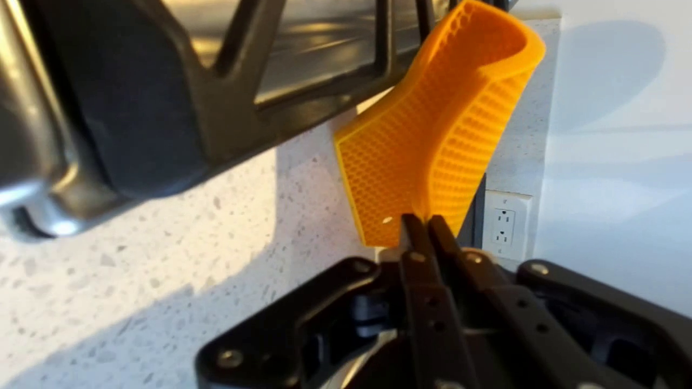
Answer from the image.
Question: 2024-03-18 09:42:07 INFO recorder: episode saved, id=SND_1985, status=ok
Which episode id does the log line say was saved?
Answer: It was SND_1985

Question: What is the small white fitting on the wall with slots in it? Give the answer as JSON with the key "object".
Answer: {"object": "electrical outlet"}

Question: Measure the straight-line distance from the spot at pixel (x=165, y=258) to the spot at pixel (x=588, y=127). (Unit: m) Tell me briefly.
Answer: About 0.617 meters apart.

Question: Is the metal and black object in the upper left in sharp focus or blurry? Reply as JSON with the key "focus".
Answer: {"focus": "blurry"}

Question: How far does the spot at pixel (x=98, y=161) sit from the speckled counter near (x=243, y=227), in m? Tell me briefly.
Answer: About 0.078 meters.

Question: How far from the camera would you say the spot at pixel (x=437, y=95) is, in m? Tell me briefly.
Answer: Estimated at 0.171 meters.

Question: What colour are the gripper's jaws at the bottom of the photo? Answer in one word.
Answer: Black

Question: The spot at pixel (x=165, y=258) is it farther from camera than the speckled counter near (x=243, y=227)?
Answer: no

